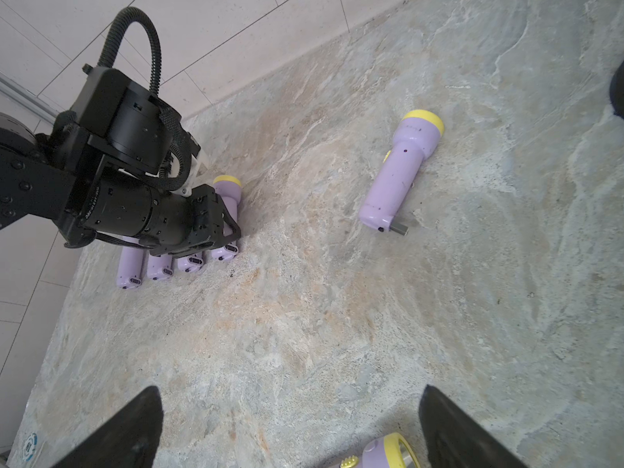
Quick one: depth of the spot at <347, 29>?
Looking through the camera, the spot at <347, 29> is about 48.6 cm away.
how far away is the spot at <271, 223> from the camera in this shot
The distance from the camera to the spot at <271, 223> is 39.1 cm.
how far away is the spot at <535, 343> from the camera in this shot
From the viewpoint of this photo, the spot at <535, 343> is 22.5 cm away.
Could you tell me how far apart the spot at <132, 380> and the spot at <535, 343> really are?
The real-world distance between the spot at <132, 380> and the spot at <535, 343> is approximately 51.7 cm.
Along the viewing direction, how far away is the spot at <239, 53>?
From the viewpoint of this photo, the spot at <239, 53> is 51.1 cm away.
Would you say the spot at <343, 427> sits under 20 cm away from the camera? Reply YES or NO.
NO
